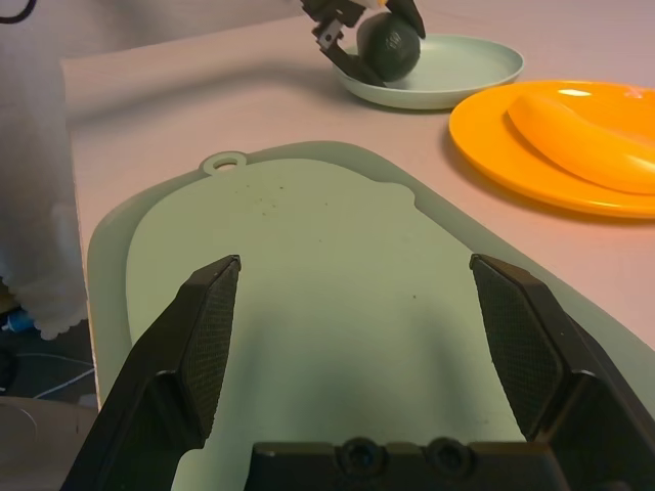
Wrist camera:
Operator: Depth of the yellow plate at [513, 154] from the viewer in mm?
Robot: 290 mm
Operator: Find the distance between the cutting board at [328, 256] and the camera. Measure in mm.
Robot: 229 mm
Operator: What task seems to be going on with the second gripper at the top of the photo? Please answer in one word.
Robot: Grasping
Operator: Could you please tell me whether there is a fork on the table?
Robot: No, there is no fork on the table.
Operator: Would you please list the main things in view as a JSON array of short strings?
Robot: ["green cutting board", "pale green plate", "orange plate", "yellow-orange banana", "dark round avocado-like object", "black gripper in the foreground", "second gripper", "table"]
